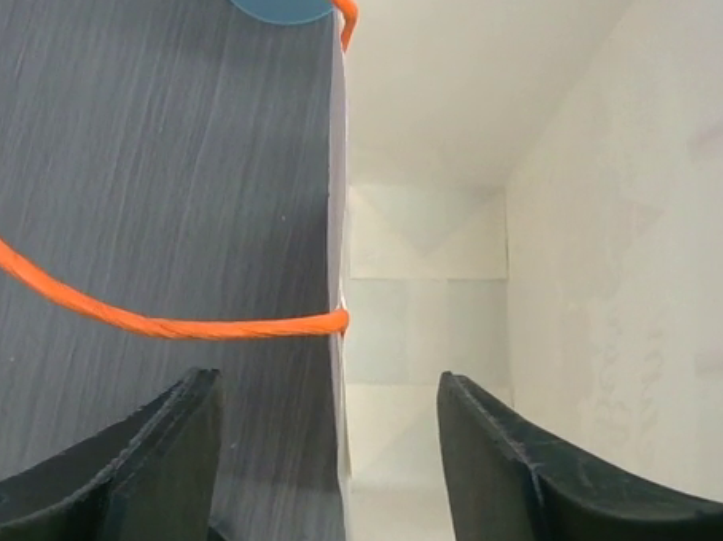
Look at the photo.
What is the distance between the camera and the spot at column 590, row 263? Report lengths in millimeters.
299 millimeters
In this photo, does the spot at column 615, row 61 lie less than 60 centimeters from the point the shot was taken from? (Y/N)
Y
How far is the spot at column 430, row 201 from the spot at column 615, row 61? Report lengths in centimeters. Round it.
18 centimeters
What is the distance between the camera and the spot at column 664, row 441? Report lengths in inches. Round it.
9 inches
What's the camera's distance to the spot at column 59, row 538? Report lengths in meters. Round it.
0.06 meters
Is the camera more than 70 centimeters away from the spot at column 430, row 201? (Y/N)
N
